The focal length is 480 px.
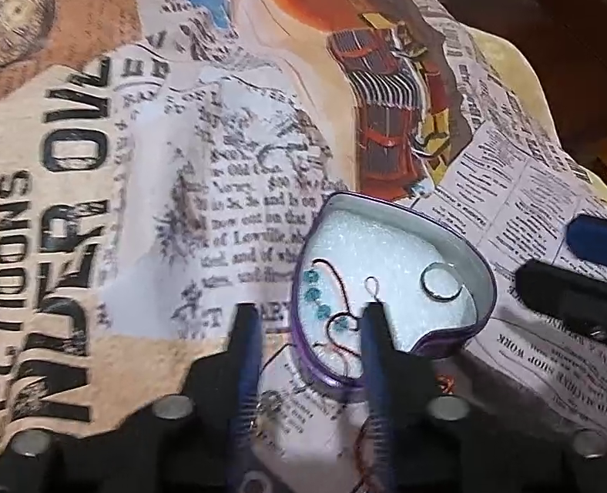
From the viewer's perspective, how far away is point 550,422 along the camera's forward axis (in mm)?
202

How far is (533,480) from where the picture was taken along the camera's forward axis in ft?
0.217

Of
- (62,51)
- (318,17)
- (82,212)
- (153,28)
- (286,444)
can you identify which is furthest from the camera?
(318,17)

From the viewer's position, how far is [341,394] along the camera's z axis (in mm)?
206

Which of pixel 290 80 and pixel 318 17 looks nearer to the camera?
pixel 290 80

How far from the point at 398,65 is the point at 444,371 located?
0.264m

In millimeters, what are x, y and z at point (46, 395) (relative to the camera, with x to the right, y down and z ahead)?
(-104, 63, 167)

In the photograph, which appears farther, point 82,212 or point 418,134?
point 418,134

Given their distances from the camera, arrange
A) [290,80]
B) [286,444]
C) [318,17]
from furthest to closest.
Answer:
1. [318,17]
2. [290,80]
3. [286,444]

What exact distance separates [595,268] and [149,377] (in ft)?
0.863

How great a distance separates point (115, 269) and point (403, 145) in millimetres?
208

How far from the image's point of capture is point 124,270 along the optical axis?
208 millimetres

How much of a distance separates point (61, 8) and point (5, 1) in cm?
6.2

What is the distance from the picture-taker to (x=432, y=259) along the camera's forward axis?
0.237 meters

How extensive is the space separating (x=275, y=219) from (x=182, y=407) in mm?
176

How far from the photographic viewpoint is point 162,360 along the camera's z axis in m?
0.206

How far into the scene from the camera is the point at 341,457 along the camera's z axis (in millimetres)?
199

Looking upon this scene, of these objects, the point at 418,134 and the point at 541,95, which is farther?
the point at 541,95

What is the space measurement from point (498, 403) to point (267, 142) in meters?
0.194

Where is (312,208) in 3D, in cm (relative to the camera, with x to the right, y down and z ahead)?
(0.5, -2.1, 26.5)

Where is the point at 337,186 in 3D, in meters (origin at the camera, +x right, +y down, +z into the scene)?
(0.020, -0.036, 0.278)

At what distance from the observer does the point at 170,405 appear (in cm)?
8.3

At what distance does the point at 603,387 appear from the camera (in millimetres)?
213
